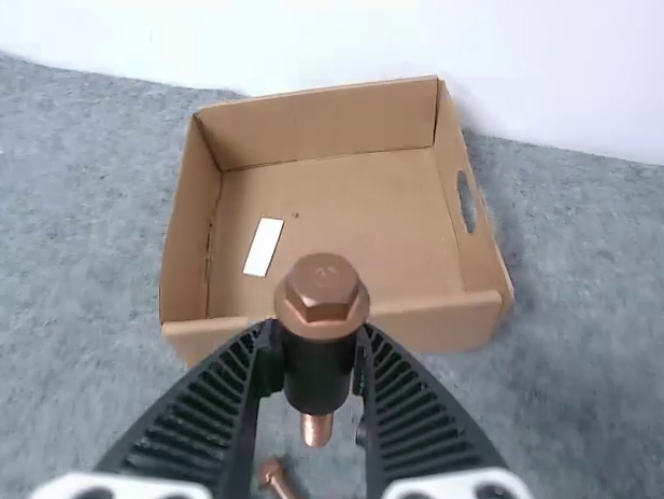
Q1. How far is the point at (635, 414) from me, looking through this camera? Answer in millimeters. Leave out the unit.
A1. 276

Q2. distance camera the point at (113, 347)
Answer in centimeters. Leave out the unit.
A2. 33.7

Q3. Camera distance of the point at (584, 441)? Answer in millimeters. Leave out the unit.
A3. 271

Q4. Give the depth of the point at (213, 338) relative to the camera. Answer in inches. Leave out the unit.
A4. 10.4

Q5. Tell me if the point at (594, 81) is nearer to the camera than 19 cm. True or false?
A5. false

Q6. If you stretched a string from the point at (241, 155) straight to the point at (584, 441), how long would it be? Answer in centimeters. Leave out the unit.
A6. 31.2

